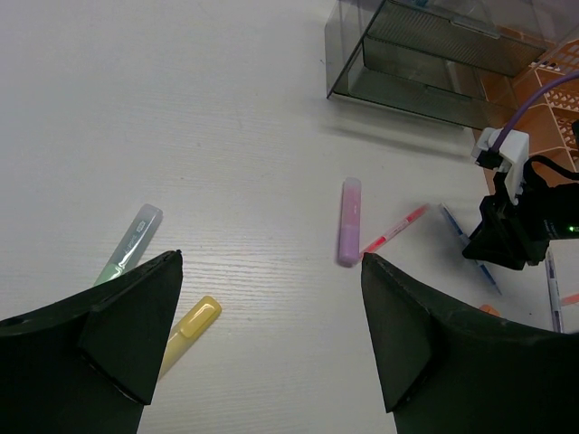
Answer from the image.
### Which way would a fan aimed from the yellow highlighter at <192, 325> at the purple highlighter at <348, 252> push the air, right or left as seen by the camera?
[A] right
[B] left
A

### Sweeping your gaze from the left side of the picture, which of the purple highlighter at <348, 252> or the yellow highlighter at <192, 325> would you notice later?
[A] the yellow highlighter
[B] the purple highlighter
B

